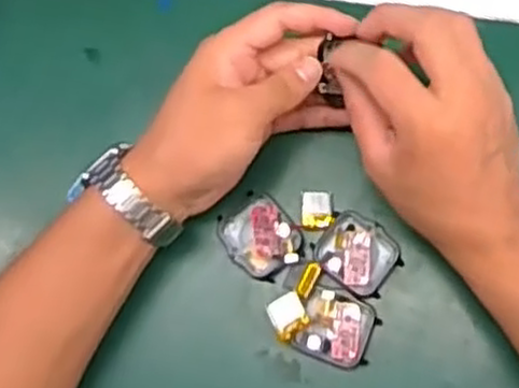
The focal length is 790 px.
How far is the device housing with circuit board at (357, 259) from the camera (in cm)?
46.1
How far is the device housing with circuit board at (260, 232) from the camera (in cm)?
46.2
